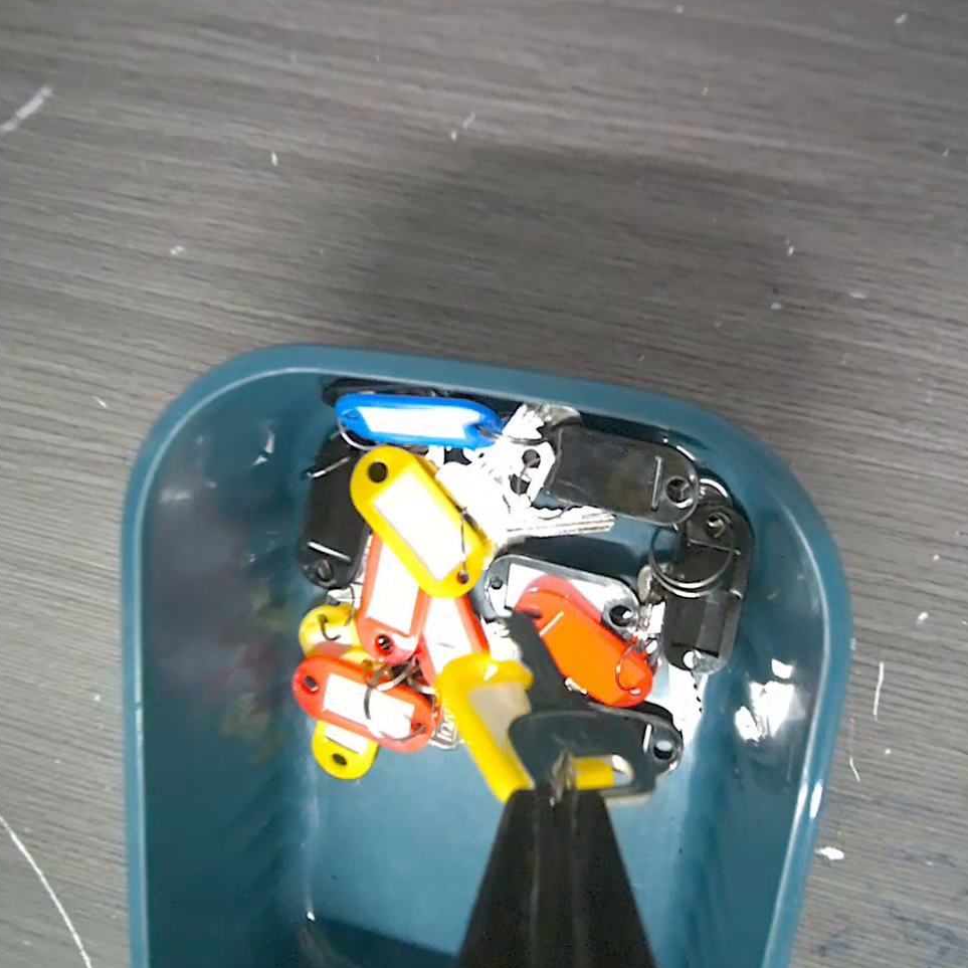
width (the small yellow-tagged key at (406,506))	2 centimetres
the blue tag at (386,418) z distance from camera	18 centimetres
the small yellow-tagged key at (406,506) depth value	19 centimetres
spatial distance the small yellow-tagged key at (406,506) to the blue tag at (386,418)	3 centimetres
